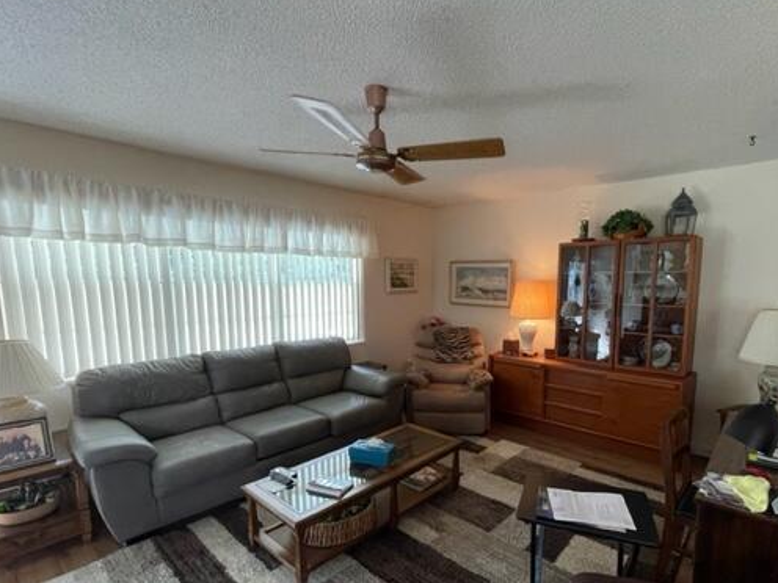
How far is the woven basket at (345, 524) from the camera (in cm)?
211.1
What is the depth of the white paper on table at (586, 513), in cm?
162.8
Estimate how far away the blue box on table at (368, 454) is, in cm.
239.8
